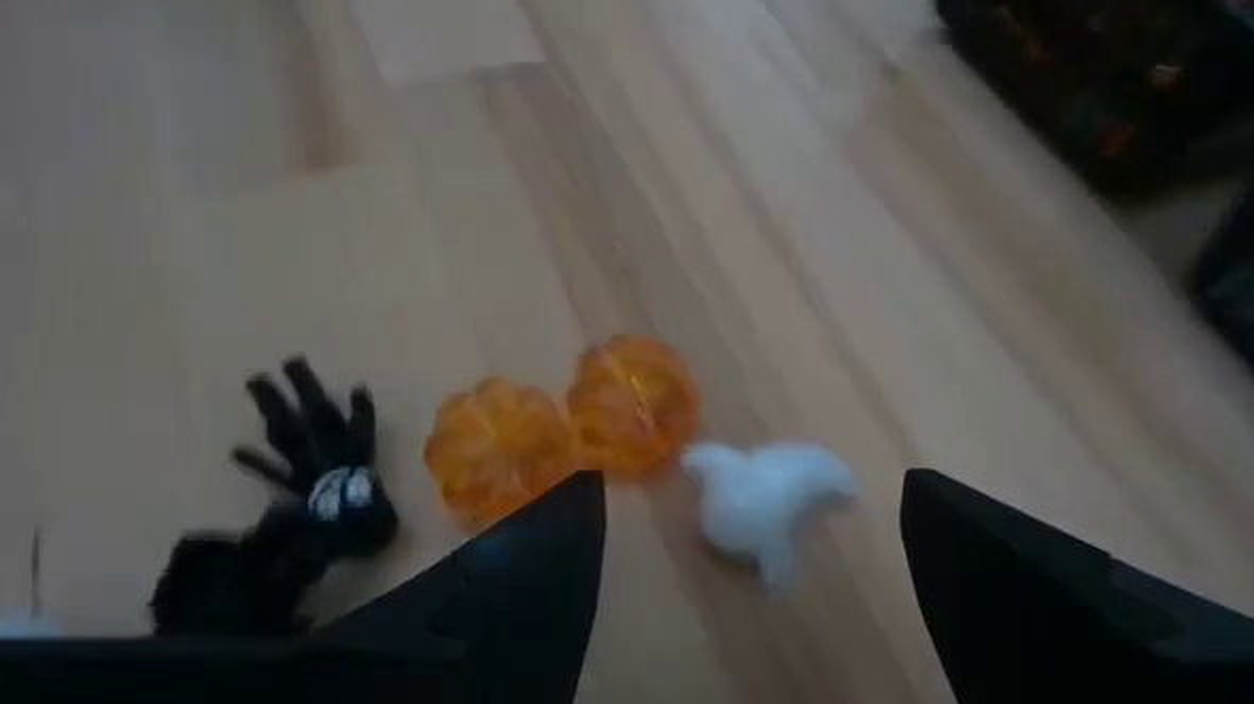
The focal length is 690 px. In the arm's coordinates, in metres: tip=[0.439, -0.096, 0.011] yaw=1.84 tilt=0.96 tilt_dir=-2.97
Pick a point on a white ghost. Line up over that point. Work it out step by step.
White ghost: pixel (772, 483)
Going straight down, the gripper lands at: (748, 510)
Error right in the picture ≈ 0.004 m
Error up in the picture ≈ 0.005 m
Picture right, in the arm's axes = (cos(yaw), sin(yaw)) = (cos(1.84), sin(1.84)) = (-0.266, 0.964)
Picture up, in the arm's axes = (-sin(yaw), cos(yaw)) = (-0.964, -0.266)
Move = error right * picture right + error up * picture up = 0.004 * (-0.266, 0.964) + 0.005 * (-0.964, -0.266) = (-0.006, 0.003) m
New position = tip + move = (0.439, -0.096) + (-0.006, 0.003) = (0.433, -0.093) m
Length of the move = sqrt((-0.006)^2 + 0.003^2) = 0.007 m
Lined up before moving (within 0.02 m)? 0.007 < 0.02, so yes
